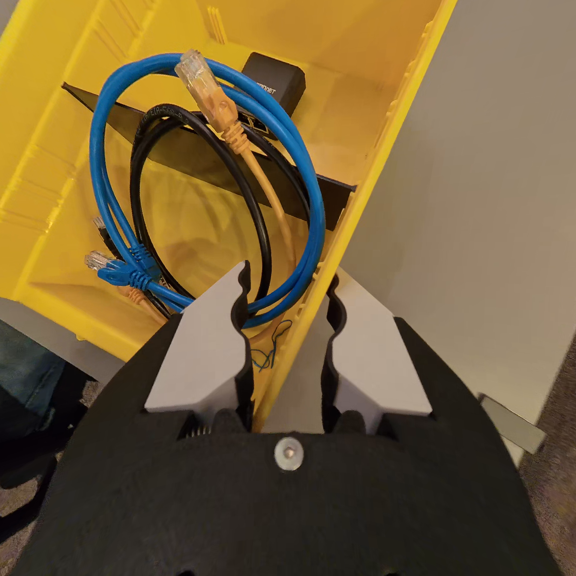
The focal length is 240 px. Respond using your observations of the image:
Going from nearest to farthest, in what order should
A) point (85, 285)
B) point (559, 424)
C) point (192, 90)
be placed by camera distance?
point (192, 90) < point (85, 285) < point (559, 424)

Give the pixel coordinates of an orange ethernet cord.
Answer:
(271,193)

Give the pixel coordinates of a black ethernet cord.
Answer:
(265, 236)

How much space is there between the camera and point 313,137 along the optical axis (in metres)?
0.199

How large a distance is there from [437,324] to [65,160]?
0.948 feet

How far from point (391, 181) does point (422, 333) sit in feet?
0.412

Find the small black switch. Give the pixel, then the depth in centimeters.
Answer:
(277, 77), 18.6 centimeters

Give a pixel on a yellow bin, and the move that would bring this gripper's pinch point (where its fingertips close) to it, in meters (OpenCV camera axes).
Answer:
[46, 193], offset (-0.160, -0.048, 0.008)

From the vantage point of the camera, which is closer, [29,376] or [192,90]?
[192,90]

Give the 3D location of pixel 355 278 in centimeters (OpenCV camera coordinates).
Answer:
(5.5, -0.7, 19.7)

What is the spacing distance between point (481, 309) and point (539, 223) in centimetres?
7.9

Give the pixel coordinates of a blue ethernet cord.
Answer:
(318,218)

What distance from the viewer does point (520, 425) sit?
0.555 ft

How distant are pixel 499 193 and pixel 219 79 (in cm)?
23.8

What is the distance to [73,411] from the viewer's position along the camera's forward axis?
429mm

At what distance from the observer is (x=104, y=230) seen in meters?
0.179

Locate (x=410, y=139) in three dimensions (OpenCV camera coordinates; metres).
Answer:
(0.102, -0.123, 0.201)

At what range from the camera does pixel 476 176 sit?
192 millimetres

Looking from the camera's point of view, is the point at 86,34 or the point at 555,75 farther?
the point at 555,75

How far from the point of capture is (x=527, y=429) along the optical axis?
0.168m

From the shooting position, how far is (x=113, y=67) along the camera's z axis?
0.166 m

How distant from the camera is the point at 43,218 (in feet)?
0.537
